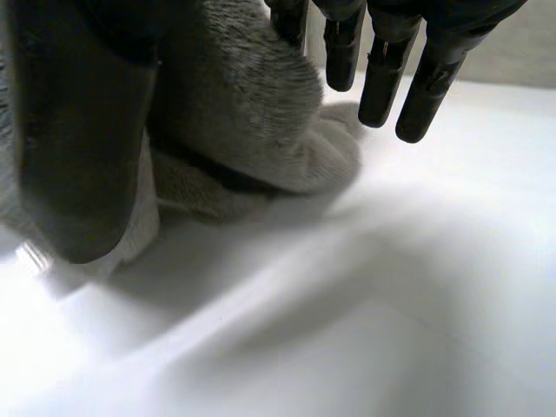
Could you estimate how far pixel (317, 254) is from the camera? 24.1cm
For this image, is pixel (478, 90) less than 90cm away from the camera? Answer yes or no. yes
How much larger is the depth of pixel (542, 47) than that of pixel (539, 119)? 10.9cm
